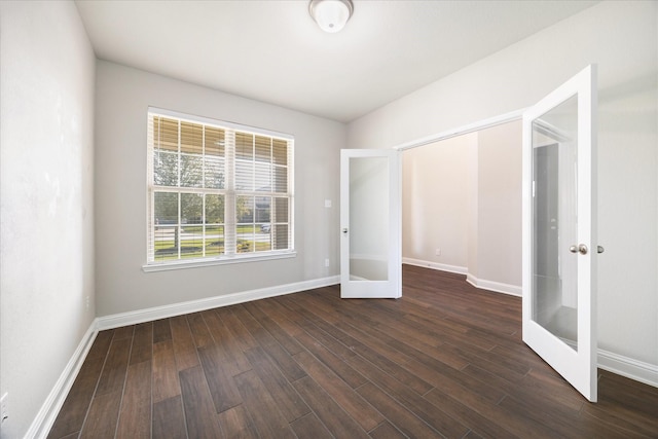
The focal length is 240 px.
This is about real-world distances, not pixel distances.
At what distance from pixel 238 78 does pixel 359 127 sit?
204cm

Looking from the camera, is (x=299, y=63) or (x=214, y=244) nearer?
(x=299, y=63)

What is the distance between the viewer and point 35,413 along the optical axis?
128 centimetres

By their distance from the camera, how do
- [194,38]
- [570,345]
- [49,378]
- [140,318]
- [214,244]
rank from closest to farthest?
[49,378], [570,345], [194,38], [140,318], [214,244]

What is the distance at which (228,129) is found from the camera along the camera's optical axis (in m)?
3.27

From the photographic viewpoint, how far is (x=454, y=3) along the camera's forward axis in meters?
1.87

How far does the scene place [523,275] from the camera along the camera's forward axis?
2.23m

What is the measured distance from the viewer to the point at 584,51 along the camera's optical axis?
6.32 ft

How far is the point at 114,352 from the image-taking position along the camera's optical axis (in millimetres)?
2102

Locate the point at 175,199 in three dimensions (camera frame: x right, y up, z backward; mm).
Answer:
(-1844, 234, -2928)

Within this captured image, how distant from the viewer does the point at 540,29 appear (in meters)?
2.12

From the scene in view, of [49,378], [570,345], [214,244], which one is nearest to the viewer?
[49,378]

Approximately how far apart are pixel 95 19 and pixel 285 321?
321 cm

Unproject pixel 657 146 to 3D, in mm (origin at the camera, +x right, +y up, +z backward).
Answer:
(2224, 494, -1652)

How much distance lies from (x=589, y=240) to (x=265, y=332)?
2657 mm

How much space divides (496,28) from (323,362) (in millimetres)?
3180

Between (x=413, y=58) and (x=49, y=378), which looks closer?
(x=49, y=378)

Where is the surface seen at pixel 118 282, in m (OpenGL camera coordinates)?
(-2.21, -0.66, -2.57)

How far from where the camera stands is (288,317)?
284 centimetres

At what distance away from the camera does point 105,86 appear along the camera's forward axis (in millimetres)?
2521

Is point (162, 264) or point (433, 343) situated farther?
point (162, 264)

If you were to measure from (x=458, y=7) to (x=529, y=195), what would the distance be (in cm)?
166

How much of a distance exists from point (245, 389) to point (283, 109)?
3.47 metres
